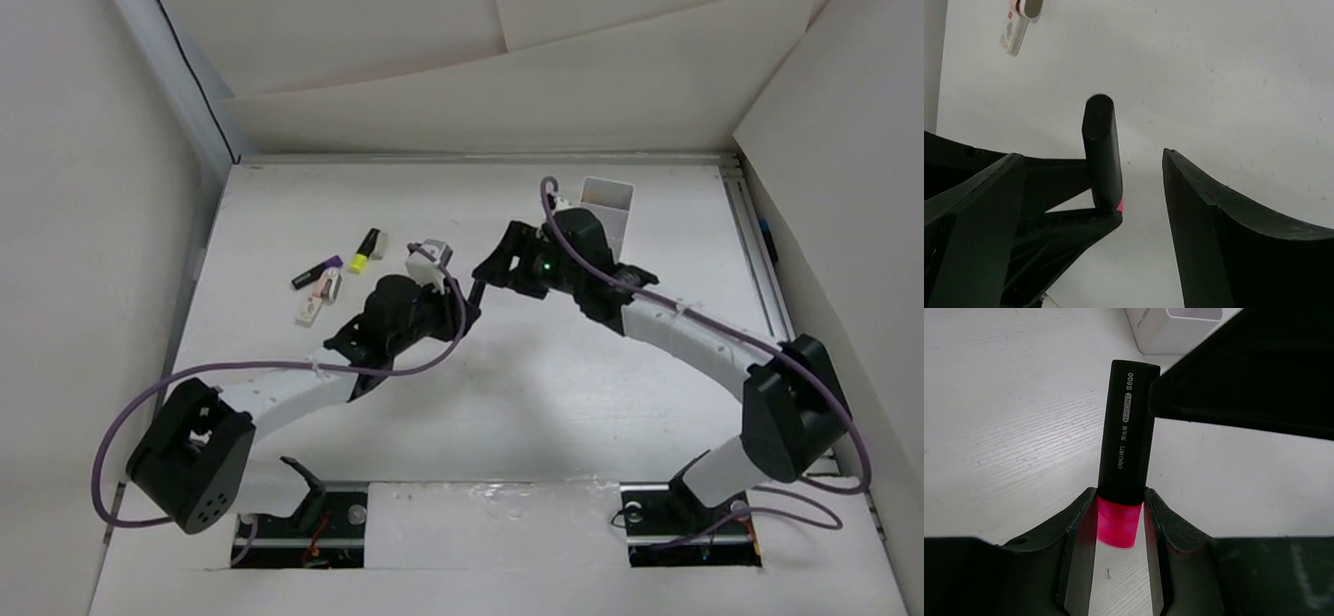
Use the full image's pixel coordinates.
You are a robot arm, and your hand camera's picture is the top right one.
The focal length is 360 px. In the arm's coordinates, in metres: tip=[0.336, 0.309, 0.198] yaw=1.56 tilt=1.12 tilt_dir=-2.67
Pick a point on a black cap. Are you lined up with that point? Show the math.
Black cap: at (1103, 136)
Going straight down, the gripper lands at: (1101, 157)
Gap right in the image ≈ 0.007 m
Gap up in the image ≈ 0.009 m
Image right, in the arm's axes = (cos(yaw), sin(yaw)) = (cos(1.56), sin(1.56)) = (0.011, 1.000)
Image up, in the arm's axes = (-sin(yaw), cos(yaw)) = (-1.000, 0.011)
Move = gap right × image right + gap up × image up = 0.007 × (0.011, 1.000) + 0.009 × (-1.000, 0.011) = (-0.009, 0.007) m
Target = tip + move = (0.336, 0.309) + (-0.009, 0.007) = (0.327, 0.316) m
Length of the move = √((-0.009)² + 0.007²) = 0.011 m
Lined up (within 0.02 m)? 0.011 < 0.02, so yes
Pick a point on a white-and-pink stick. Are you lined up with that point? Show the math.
White-and-pink stick: at (1023, 7)
Going straight down, the gripper lands at: (1101, 157)
Gap right in the image ≈ -0.251 m
Gap up in the image ≈ 0.159 m
Image right, in the arm's axes = (cos(yaw), sin(yaw)) = (cos(1.56), sin(1.56)) = (0.011, 1.000)
Image up, in the arm's axes = (-sin(yaw), cos(yaw)) = (-1.000, 0.011)
Move = gap right × image right + gap up × image up = -0.251 × (0.011, 1.000) + 0.159 × (-1.000, 0.011) = (-0.162, -0.249) m
Target = tip + move = (0.336, 0.309) + (-0.162, -0.249) = (0.174, 0.060) m
Length of the move = √((-0.162)² + (-0.249)²) = 0.297 m
Lined up (within 0.02 m)? 0.297 ≥ 0.02, so no
